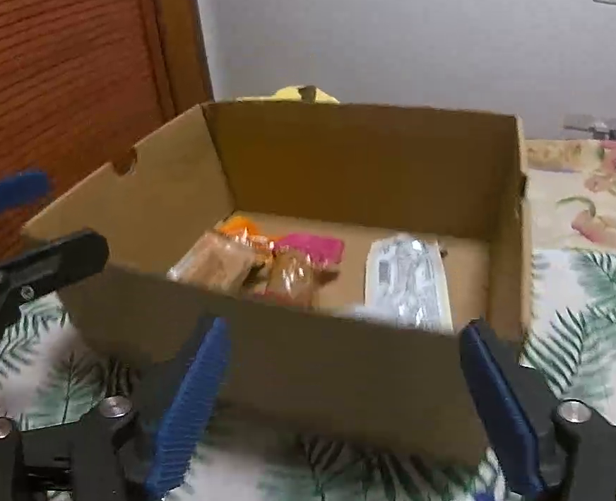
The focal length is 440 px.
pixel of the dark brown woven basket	Not found
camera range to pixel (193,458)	25cm
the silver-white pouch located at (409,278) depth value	33cm
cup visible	N
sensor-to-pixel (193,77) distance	202cm
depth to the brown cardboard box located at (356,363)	18cm
